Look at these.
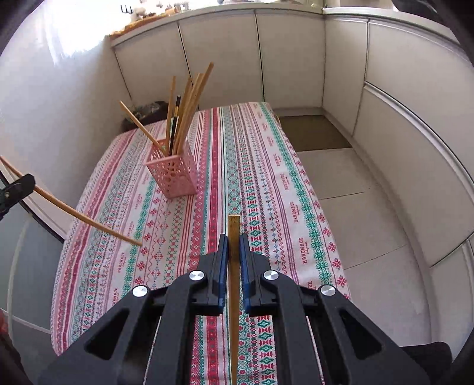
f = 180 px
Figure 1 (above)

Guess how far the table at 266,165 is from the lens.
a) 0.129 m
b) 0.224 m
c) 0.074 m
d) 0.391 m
d
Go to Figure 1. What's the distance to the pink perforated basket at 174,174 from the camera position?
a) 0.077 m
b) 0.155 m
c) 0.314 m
c
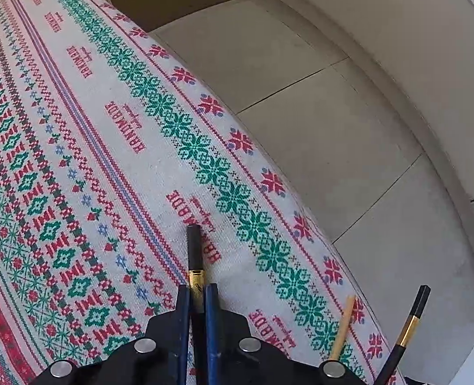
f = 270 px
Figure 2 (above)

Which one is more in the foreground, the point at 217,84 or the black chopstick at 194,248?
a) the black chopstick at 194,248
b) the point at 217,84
a
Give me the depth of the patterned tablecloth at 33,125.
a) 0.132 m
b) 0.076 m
a
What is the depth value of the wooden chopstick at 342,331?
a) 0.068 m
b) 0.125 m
b
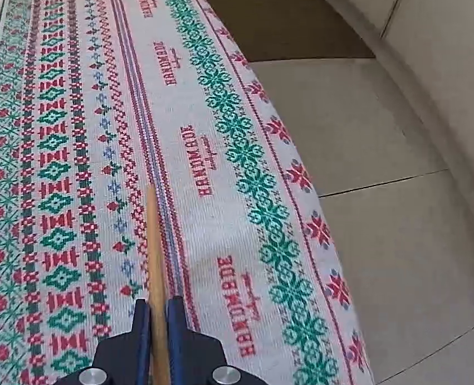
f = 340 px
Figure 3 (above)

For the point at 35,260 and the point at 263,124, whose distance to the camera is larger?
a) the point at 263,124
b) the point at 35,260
a
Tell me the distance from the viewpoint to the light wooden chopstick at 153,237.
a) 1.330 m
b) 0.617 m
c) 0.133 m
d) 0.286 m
c
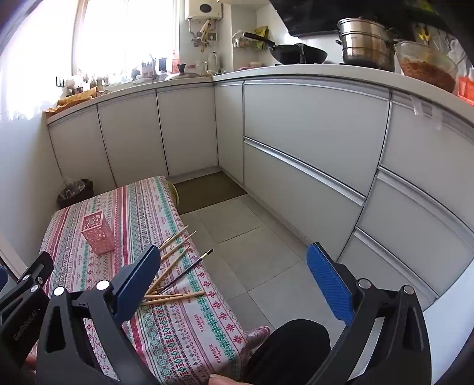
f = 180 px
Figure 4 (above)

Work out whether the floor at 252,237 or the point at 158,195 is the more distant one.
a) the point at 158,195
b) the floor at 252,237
b
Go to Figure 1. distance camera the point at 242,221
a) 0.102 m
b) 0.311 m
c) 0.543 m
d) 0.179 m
b
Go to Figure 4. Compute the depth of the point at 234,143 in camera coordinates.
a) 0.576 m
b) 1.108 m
b
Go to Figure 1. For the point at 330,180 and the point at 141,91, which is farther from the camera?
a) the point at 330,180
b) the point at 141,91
b
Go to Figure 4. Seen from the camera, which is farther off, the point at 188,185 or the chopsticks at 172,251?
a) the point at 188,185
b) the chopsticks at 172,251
a
